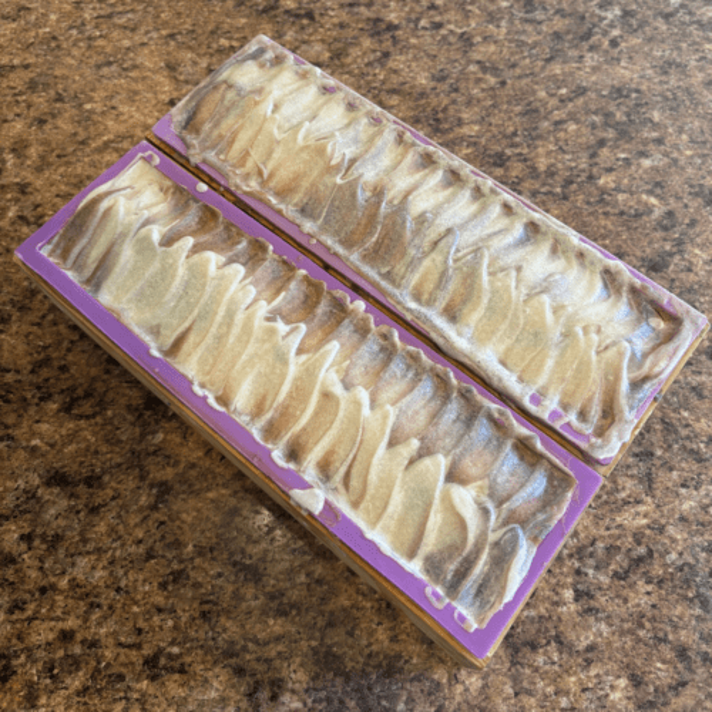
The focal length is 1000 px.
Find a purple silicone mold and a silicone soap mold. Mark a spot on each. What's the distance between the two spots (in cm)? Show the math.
Purple silicone mold: pixel (259, 450), depth ≈ 40.9 cm
Silicone soap mold: pixel (316, 396), depth ≈ 41.4 cm
Difference across the image ≈ 3.2 cm
Depth difference = 41.4 - 40.9 = 0.5 cm
Total distance = √(difference across the image² + depth difference²) = √(3.2² + 0.5²) = 3.2 cm
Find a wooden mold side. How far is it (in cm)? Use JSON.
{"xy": [284, 500], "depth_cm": 41.2}
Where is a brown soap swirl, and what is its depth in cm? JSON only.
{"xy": [442, 242], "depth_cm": 43.9}
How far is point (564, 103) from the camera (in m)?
0.561
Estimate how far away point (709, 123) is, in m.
0.554
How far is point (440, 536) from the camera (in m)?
0.391
